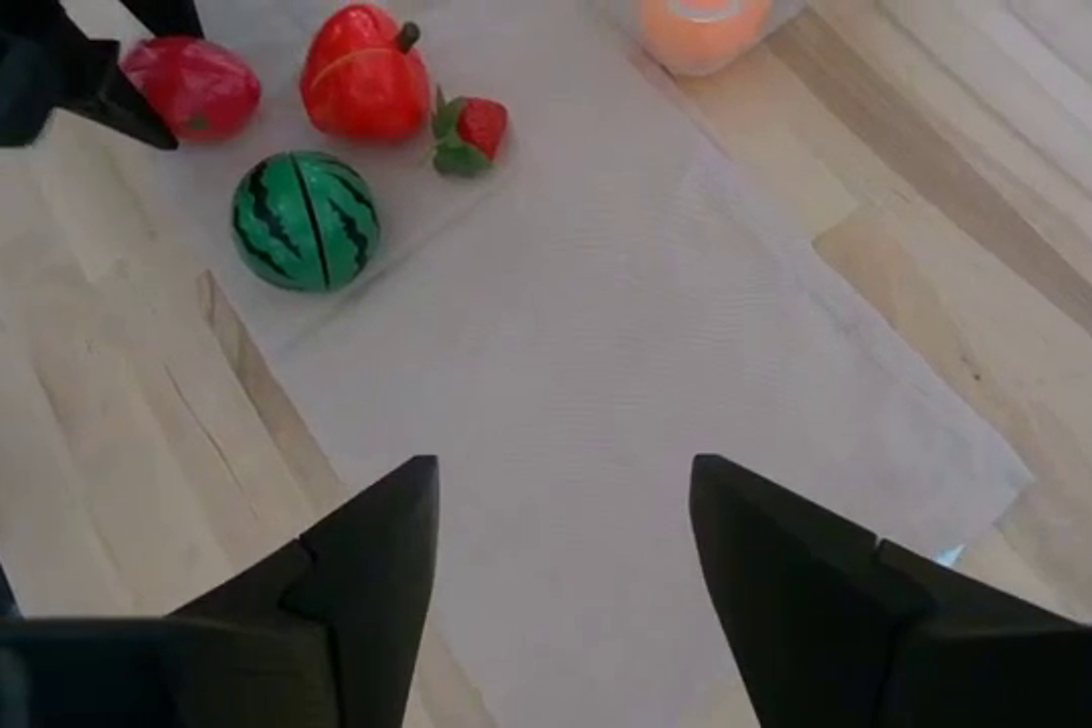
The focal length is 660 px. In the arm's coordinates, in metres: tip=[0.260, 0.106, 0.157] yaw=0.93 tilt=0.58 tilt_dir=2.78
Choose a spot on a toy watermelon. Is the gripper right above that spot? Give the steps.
Toy watermelon: pixel (304, 213)
Spot straight below the gripper: (612, 491)
Error right in the image ≈ -0.119 m
Error up in the image ≈ 0.110 m
Image right, in the arm's axes = (cos(yaw), sin(yaw)) = (cos(0.93), sin(0.93)) = (0.598, 0.802)
Image up, in the arm's axes = (-sin(yaw), cos(yaw)) = (-0.802, 0.598)
Move = error right × image right + error up × image up = -0.119 × (0.598, 0.802) + 0.110 × (-0.802, 0.598) = (-0.159, -0.030) m
Target = tip + move = (0.260, 0.106) + (-0.159, -0.030) = (0.101, 0.076) m
Distance to move = √((-0.159)² + (-0.030)²) = 0.162 m
Lined up (within 0.02 m)? 0.162 ≥ 0.02, so no
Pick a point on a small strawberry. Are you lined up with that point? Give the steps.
Small strawberry: pixel (470, 120)
Spot straight below the gripper: (612, 491)
Error right in the image ≈ -0.058 m
Error up in the image ≈ 0.163 m
Image right, in the arm's axes = (cos(yaw), sin(yaw)) = (cos(0.93), sin(0.93)) = (0.598, 0.802)
Image up, in the arm's axes = (-sin(yaw), cos(yaw)) = (-0.802, 0.598)
Move = error right × image right + error up × image up = -0.058 × (0.598, 0.802) + 0.163 × (-0.802, 0.598) = (-0.165, 0.051) m
Target = tip + move = (0.260, 0.106) + (-0.165, 0.051) = (0.095, 0.157) m
Distance to move = √((-0.165)² + 0.051²) = 0.173 m
Lined up (within 0.02 m)? 0.173 ≥ 0.02, so no
